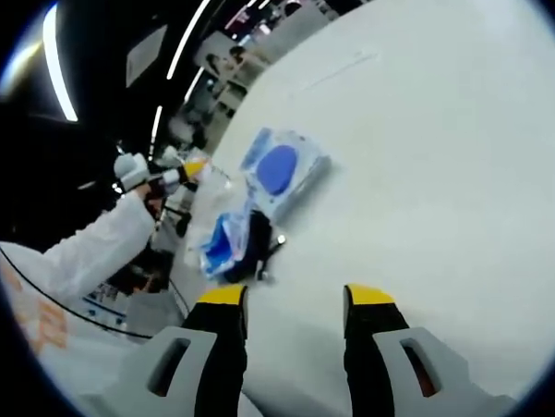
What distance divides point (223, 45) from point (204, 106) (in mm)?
1469

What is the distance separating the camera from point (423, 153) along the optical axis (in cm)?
13.3

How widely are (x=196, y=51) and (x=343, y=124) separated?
4438 mm

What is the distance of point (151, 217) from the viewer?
33.8 centimetres

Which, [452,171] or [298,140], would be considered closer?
[452,171]

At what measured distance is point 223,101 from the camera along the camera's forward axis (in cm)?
376.7

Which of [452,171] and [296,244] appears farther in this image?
[296,244]

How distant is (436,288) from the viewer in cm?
9.1

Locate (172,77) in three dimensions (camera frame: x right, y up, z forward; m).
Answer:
(-2.405, 2.848, 3.146)

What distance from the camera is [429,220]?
0.113 meters

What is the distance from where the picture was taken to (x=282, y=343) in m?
0.169

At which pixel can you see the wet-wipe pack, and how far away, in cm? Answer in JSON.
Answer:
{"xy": [283, 170], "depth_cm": 27.5}

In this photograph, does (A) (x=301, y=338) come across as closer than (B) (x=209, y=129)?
Yes

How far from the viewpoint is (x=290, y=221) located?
240 millimetres

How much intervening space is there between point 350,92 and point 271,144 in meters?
0.164

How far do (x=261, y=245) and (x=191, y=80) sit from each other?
4601 mm

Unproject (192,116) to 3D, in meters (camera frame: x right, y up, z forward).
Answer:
(-2.000, 2.099, 3.858)

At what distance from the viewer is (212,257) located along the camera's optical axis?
0.309 metres
